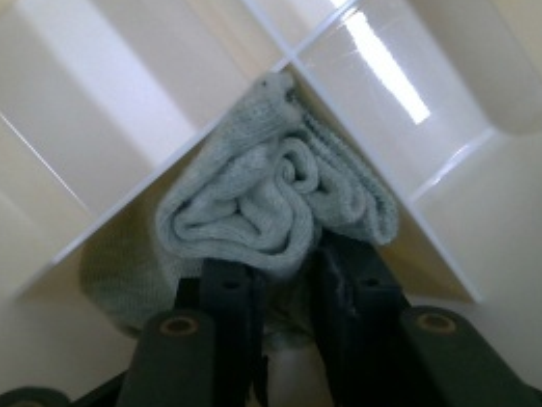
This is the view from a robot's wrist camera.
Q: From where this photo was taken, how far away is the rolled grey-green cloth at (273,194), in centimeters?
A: Roughly 8.6 cm
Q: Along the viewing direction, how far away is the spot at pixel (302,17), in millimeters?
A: Roughly 123 mm
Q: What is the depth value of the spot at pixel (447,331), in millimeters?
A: Roughly 67 mm
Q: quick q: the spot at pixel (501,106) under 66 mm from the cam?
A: No
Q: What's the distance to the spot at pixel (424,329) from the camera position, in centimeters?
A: Roughly 6.7 cm
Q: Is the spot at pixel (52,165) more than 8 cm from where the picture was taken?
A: Yes
